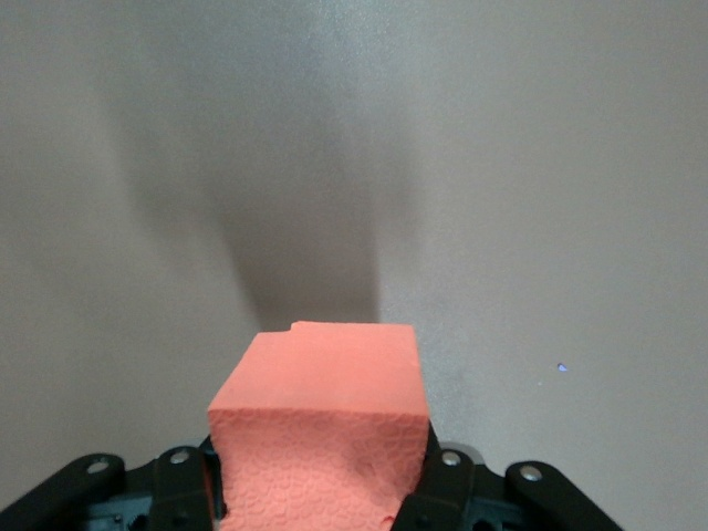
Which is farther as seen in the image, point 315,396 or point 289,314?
point 289,314

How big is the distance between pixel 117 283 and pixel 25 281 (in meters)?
0.049

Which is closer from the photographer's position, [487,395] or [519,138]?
[519,138]

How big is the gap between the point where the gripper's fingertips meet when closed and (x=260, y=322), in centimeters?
8.6

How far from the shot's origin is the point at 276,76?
205mm

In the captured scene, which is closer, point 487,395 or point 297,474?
point 297,474

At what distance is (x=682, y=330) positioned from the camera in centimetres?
23.4

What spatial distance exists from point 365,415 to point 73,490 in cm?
7.0

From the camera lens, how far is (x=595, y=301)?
0.756 feet

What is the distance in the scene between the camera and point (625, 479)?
0.832ft

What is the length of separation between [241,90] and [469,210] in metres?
0.127

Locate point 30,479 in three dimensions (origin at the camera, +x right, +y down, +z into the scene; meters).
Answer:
(-0.192, 0.123, 0.251)

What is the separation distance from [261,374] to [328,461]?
0.106 ft

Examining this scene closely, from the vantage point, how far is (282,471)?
118mm

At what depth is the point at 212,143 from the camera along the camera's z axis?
0.694 feet

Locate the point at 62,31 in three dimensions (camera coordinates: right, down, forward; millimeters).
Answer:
(-139, -112, 200)

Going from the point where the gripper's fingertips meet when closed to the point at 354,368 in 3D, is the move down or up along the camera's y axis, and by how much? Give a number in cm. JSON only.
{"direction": "up", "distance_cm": 3.1}

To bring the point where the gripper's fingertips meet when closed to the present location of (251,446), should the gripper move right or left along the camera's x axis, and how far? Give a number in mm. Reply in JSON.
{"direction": "left", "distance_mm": 19}

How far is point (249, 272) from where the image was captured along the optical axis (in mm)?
226

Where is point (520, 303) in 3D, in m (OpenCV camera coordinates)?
(0.088, 0.018, 0.230)

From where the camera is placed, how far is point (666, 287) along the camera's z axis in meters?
0.229

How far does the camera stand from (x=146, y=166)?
0.701 feet

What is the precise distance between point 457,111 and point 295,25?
0.087 m

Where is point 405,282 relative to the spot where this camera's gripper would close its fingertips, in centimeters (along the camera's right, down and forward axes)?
(3.6, -5.6, 6.3)

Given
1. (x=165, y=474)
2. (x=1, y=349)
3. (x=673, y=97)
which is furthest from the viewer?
(x=1, y=349)

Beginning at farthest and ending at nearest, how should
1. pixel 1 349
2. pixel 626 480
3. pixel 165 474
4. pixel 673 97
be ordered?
pixel 626 480 → pixel 1 349 → pixel 673 97 → pixel 165 474

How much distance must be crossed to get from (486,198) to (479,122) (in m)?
0.038
